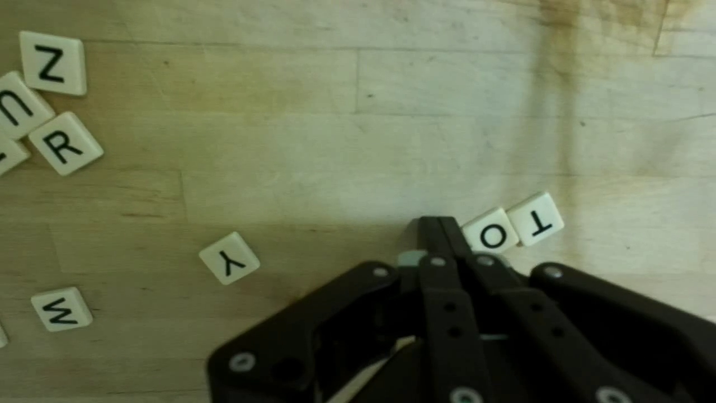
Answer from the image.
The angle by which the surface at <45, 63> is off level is 2 degrees.
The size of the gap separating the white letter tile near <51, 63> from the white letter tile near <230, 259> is 2.8 inches.
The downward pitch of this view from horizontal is 68 degrees.
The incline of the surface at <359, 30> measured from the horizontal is 0 degrees.
